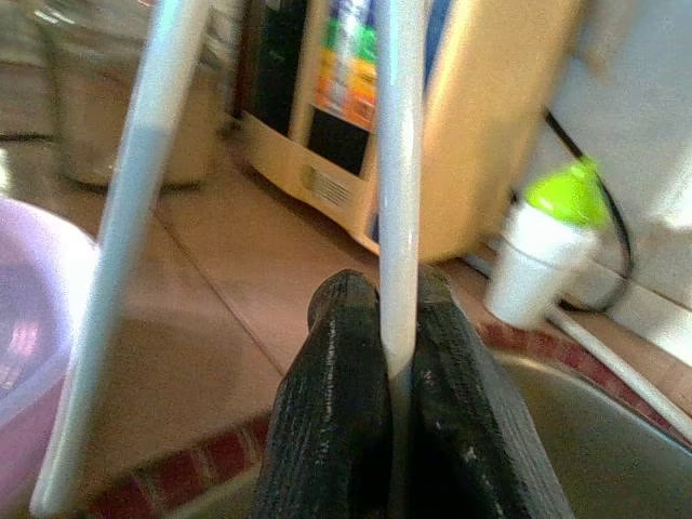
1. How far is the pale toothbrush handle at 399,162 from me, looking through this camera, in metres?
About 0.065 m.
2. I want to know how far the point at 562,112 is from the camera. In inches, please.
About 13.6 in.
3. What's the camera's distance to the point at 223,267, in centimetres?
About 28.1 cm.
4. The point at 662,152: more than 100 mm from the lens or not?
Yep.
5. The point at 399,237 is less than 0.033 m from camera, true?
Nope.
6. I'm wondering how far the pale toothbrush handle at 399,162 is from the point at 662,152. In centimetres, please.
About 32.7 cm.
